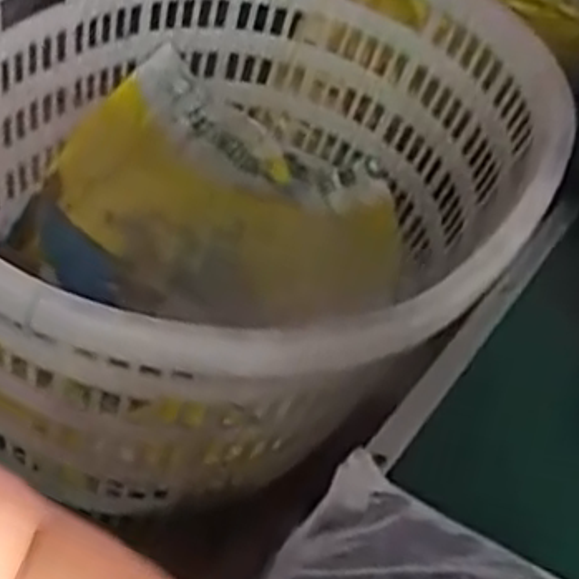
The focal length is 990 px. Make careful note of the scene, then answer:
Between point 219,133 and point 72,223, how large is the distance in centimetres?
22.1

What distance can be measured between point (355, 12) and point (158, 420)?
62.6cm

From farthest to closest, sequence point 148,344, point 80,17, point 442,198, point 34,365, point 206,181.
point 206,181
point 442,198
point 80,17
point 34,365
point 148,344

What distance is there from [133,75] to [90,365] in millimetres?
540

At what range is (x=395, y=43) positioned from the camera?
111.5 cm

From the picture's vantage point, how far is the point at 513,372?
0.708 m

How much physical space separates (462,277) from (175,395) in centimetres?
19.8

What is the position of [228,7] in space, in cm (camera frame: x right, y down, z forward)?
(-6.8, -30.8, 108.1)

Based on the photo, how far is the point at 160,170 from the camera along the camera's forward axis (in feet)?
3.672

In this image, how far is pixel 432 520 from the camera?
1.528 feet

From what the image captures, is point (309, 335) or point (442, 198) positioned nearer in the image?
point (309, 335)

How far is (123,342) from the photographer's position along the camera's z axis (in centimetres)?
54.7

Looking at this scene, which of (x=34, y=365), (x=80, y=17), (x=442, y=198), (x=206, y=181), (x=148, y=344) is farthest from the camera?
(x=206, y=181)

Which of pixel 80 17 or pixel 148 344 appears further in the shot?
pixel 80 17

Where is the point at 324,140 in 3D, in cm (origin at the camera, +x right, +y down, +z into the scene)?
(3.9, -17.4, 116.5)

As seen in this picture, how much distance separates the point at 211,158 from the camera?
1159 millimetres

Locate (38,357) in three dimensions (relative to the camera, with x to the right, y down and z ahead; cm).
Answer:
(-15.9, 4.3, 61.3)

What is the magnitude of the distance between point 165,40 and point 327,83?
0.206 m

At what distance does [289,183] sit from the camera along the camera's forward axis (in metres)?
1.195

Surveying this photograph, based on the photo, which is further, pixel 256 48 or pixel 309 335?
pixel 256 48

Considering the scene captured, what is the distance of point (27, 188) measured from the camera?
991mm

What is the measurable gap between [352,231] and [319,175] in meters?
0.079

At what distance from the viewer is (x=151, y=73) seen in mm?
1075
